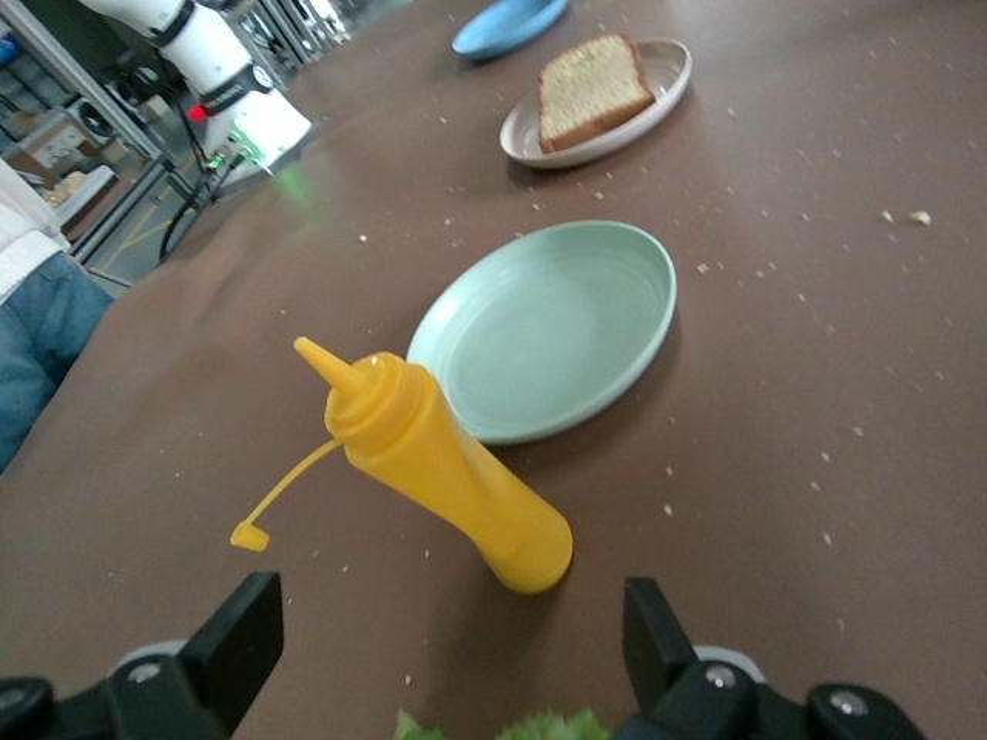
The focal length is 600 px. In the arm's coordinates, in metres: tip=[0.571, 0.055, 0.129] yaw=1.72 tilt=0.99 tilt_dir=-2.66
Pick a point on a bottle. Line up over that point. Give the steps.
Bottle: at (398, 432)
Going straight down, the gripper lands at: (616, 717)
Error right in the image ≈ -0.027 m
Error up in the image ≈ 0.066 m
Image right, in the arm's axes = (cos(yaw), sin(yaw)) = (cos(1.72), sin(1.72)) = (-0.149, 0.989)
Image up, in the arm's axes = (-sin(yaw), cos(yaw)) = (-0.989, -0.149)
Move = error right · image right + error up · image up = -0.027 · (-0.149, 0.989) + 0.066 · (-0.989, -0.149) = (-0.061, -0.037) m
New position = tip + move = (0.571, 0.055) + (-0.061, -0.037) = (0.510, 0.018) m
Distance to move = √((-0.061)² + (-0.037)²) = 0.071 m
Lined up before the move (within 0.02 m)? 0.071 ≥ 0.02, so no
